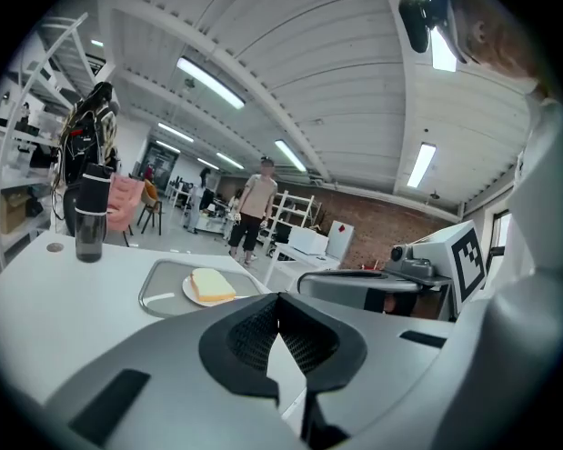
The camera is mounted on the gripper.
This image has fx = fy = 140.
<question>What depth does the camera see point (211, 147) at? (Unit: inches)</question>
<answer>177.6</answer>
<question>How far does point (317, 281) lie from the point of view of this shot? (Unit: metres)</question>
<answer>0.115</answer>
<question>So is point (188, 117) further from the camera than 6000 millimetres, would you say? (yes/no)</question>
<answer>no</answer>
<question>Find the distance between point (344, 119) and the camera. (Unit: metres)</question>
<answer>1.843</answer>
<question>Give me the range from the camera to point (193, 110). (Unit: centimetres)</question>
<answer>240.8</answer>
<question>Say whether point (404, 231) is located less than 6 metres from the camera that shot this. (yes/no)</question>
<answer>yes</answer>
